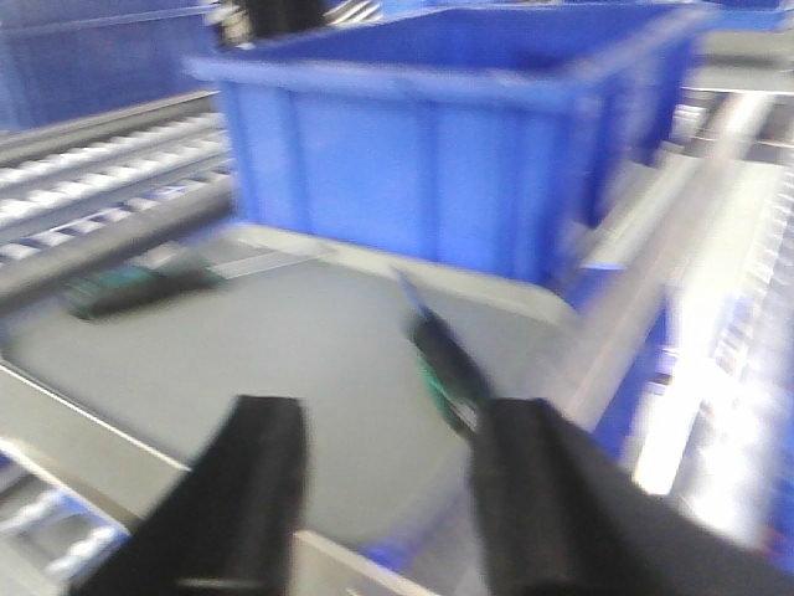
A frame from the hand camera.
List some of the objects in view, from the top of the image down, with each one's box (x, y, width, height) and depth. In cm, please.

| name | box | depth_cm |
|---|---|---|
| blue plastic bin | [191, 5, 521, 278] | 41.8 |
| blue plastic bin | [0, 7, 212, 123] | 101.7 |
| green screwdriver | [63, 243, 266, 76] | 46.9 |
| green screwdriver | [396, 271, 98, 167] | 32.8 |

